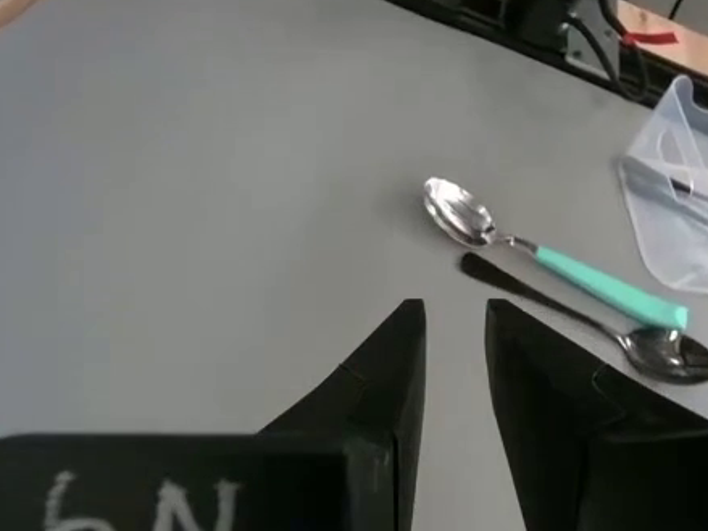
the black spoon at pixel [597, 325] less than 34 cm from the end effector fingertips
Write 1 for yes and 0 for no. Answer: 1
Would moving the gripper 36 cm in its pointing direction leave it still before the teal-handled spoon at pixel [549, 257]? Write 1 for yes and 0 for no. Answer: 0
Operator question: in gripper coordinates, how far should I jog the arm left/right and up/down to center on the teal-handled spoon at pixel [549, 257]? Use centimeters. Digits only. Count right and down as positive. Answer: (8, 8)
